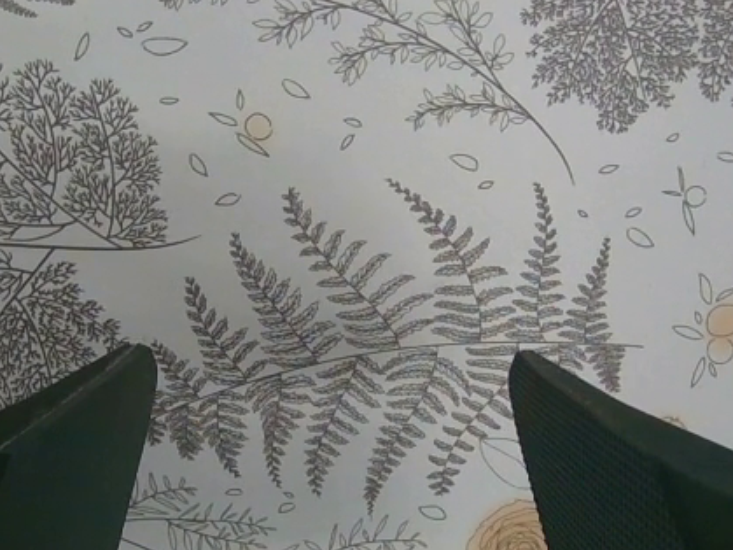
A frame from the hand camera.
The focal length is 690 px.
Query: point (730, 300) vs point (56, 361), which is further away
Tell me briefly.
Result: Point (730, 300), it's more distant.
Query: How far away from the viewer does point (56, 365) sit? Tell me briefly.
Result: Roughly 189 mm from the viewpoint.
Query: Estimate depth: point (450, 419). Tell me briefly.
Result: 211 mm.
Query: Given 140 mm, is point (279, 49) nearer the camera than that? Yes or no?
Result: no
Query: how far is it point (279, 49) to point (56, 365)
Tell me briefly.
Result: Straight line: 107 mm.
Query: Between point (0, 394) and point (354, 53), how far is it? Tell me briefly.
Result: Close to 137 mm.
